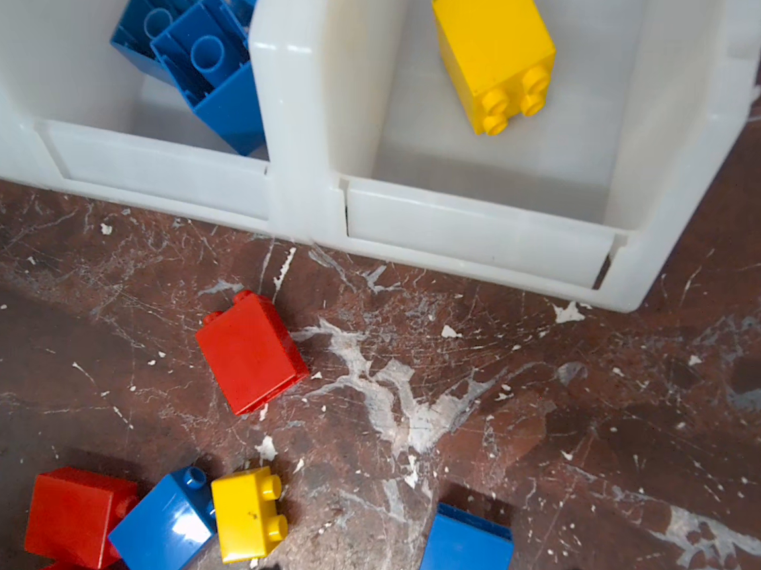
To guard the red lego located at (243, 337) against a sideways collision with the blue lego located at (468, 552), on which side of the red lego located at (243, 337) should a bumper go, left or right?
right
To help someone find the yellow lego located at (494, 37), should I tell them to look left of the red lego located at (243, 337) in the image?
no
